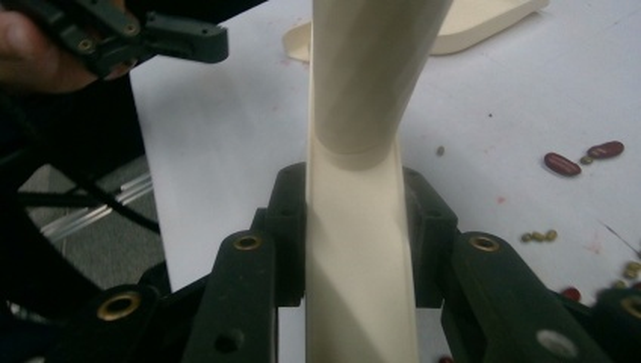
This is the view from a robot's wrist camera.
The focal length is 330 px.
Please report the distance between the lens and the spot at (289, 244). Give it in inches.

3.1 in

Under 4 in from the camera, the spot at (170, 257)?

no

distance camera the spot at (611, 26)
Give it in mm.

229 mm

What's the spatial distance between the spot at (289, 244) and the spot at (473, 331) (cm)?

4.3 cm

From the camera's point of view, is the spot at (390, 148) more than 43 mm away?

yes

